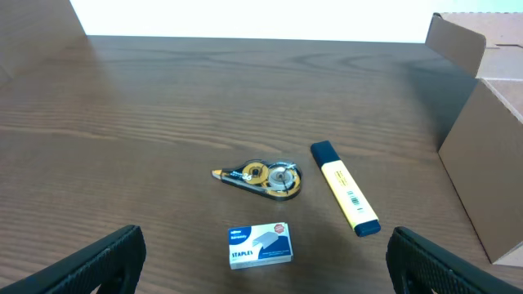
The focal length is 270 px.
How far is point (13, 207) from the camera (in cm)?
27.6
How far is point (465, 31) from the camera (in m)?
0.251
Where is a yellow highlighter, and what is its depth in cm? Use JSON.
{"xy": [362, 217], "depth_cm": 24.0}
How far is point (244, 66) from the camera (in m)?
0.489
